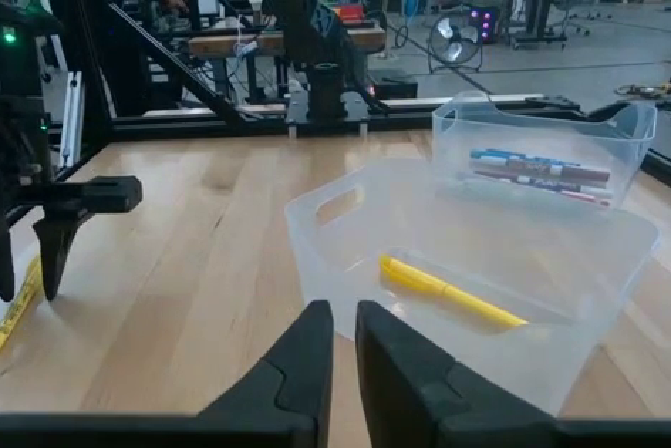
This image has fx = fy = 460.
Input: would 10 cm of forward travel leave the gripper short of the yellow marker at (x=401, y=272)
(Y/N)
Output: Y
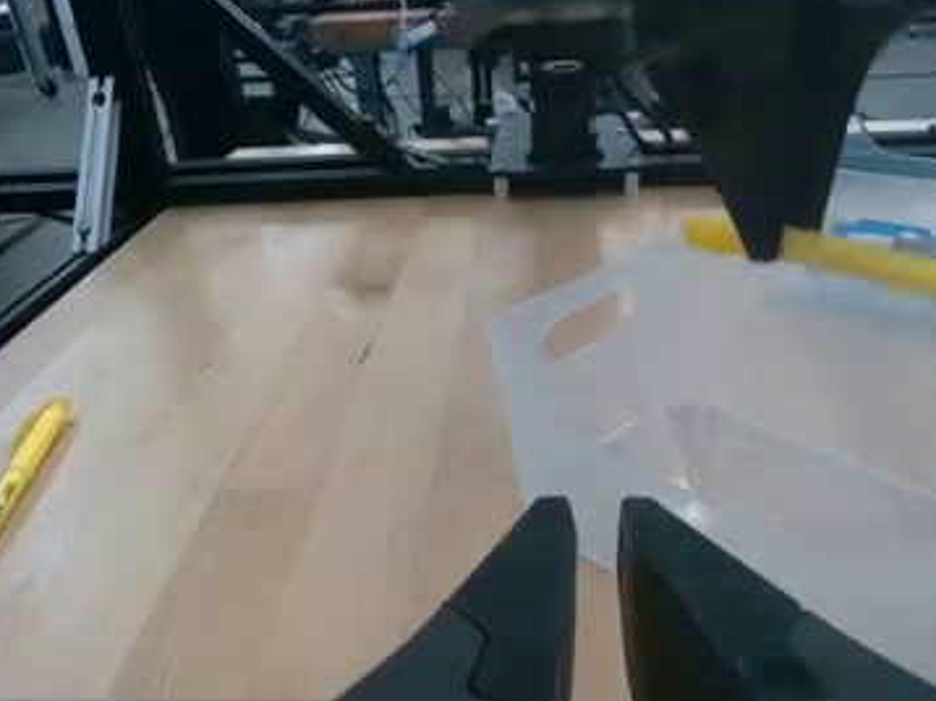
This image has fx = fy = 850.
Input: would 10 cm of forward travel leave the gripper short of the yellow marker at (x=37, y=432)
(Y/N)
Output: Y
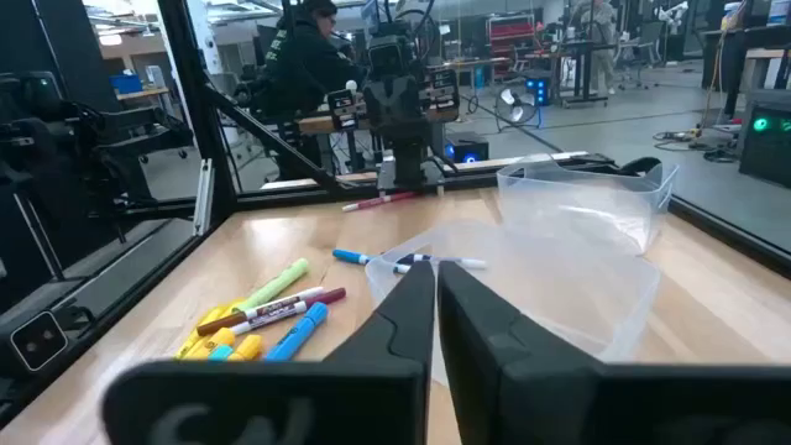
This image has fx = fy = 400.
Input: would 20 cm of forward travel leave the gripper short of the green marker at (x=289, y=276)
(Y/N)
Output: Y
